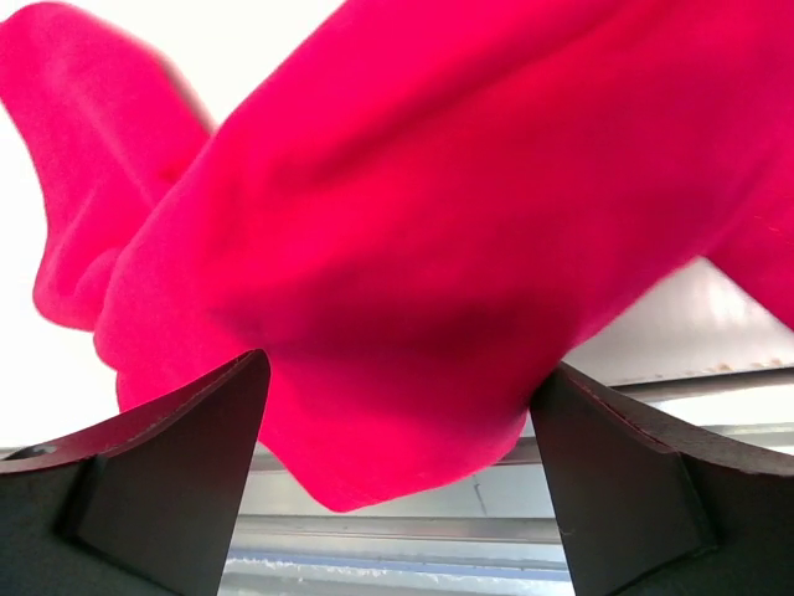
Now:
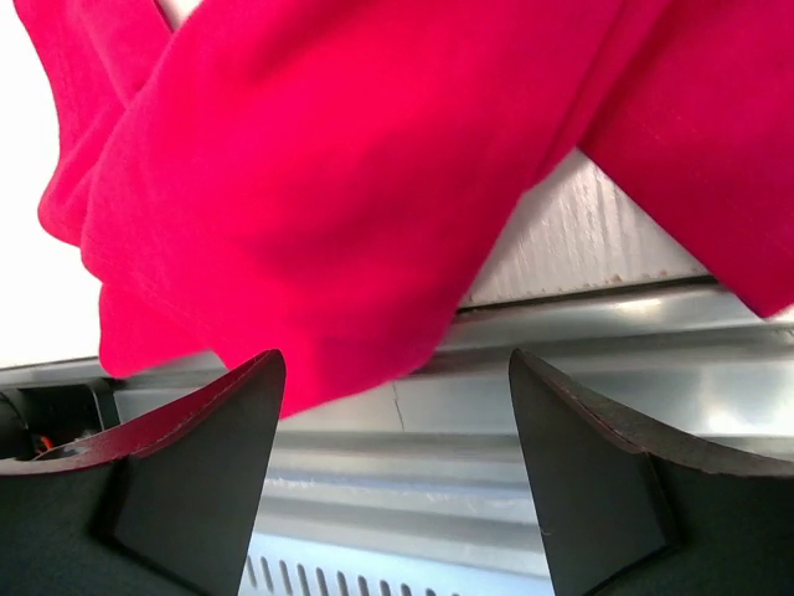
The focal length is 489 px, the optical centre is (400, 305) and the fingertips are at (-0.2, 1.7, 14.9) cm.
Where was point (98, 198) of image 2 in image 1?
[121, 295]
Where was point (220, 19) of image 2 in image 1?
[278, 115]
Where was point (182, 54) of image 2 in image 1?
[229, 147]
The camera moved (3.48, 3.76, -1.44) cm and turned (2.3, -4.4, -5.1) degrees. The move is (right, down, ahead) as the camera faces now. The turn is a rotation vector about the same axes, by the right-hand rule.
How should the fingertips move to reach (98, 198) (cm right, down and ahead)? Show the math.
Same point in image 1: (121, 295)
Lens distortion: small
Corrected for the turn = (121, 295) rotated by (-2.3, 4.4, 5.1) degrees = (170, 292)
Parallax in y = 292 − 198 = 94 px
Pixels from centre = 292 − 305 = -13 px
Depth = (focal length × move down − pixels from centre × move ahead) ÷ parallax = (489 × 3.76 − (-13) × (-1.44)) ÷ 94 = (1838.64 − 18.72) ÷ 94 = 1819.92 ÷ 94 = 19.4 cm
Right of the camera = (x − centre x) × depth ÷ focal length = (98 − 400) × 19.4 ÷ 489 = -12.0 cm
Down from the camera = (y − centre y) × depth ÷ focal length = (198 − 305) × 19.4 ÷ 489 = -4.2 cm
Offset = (right, down, depth) − fingertips = (-12.0, -4.2, 19.4) − (-0.2, 1.7, 14.9) = (-11.8, -5.9, 4.5) cm
Between the fingers? no
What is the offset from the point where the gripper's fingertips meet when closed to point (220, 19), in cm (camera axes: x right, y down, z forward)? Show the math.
Same point in image 1: (278, 115)
Lens distortion: small
Corrected for the turn = (278, 115) rotated by (-2.3, 4.4, 5.1) degrees = (335, 132)
Parallax in x = 335 − 220 = 115 px
Pixels from centre = 335 − 400 = -65 px
Depth = (focal length × move right − pixels from centre × move ahead) ÷ parallax = (489 × 3.48 − (-65) × (-1.44)) ÷ 115 = (1701.72 − 93.6) ÷ 115 = 1608.12 ÷ 115 = 14.0 cm
Right of the camera = (x − centre x) × depth ÷ focal length = (220 − 400) × 14.0 ÷ 489 = -5.2 cm
Down from the camera = (y − centre y) × depth ÷ focal length = (19 − 305) × 14.0 ÷ 489 = -8.2 cm
Offset = (right, down, depth) − fingertips = (-5.2, -8.2, 14.0) − (-0.2, 1.7, 14.9) = (-5.0, -9.9, -0.9) cm
Between the fingers? no
